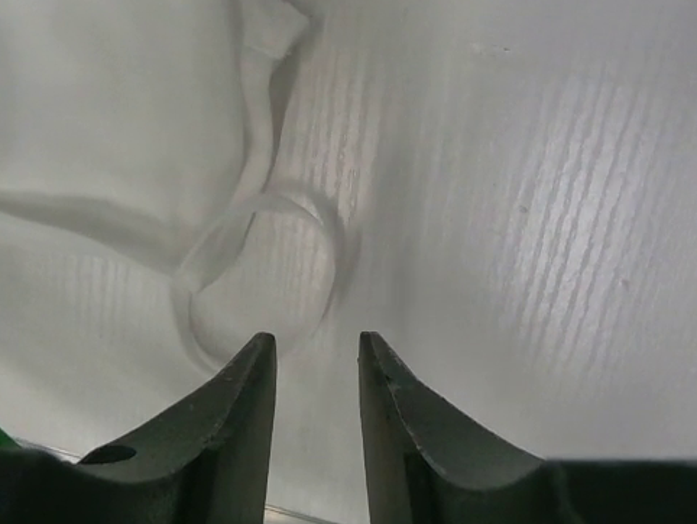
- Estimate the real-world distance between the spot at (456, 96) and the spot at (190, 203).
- 9.3 cm
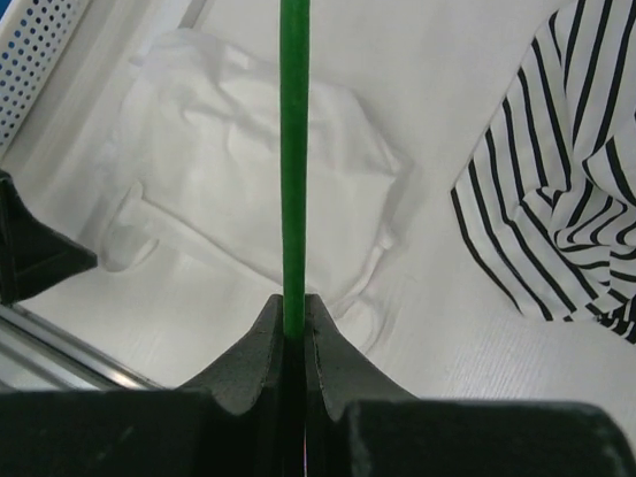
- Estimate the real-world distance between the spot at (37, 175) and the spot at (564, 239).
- 48.4 cm
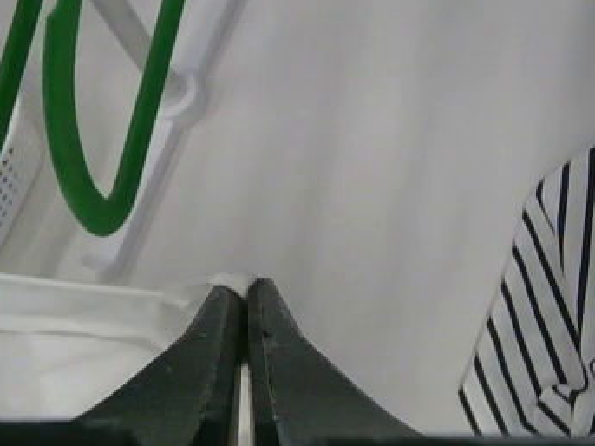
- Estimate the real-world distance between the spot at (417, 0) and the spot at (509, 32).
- 8.9 cm
